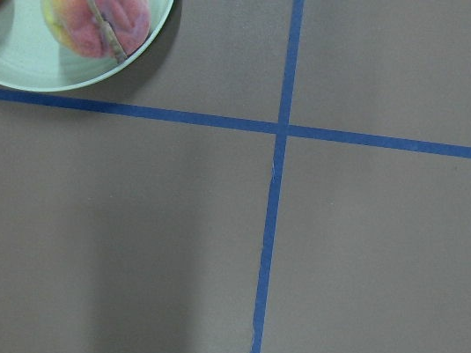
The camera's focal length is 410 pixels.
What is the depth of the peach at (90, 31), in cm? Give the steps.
Actual span: about 7.6 cm
Edge pixels: (50, 31), (148, 31)
Apparent span = 148 - 50 = 98 px
Distance from the camera = focal length * actual span / apparent span = 410 * 7.6 / 98 = 31.8 cm
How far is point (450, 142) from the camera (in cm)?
38.6
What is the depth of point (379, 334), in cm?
38.4
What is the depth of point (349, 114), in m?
0.383
